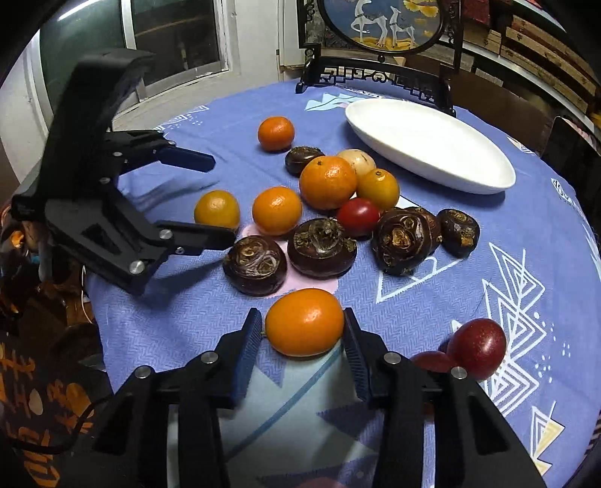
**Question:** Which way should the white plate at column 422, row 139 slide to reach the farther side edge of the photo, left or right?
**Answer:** left

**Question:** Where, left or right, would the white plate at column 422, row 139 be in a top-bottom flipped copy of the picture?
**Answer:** right

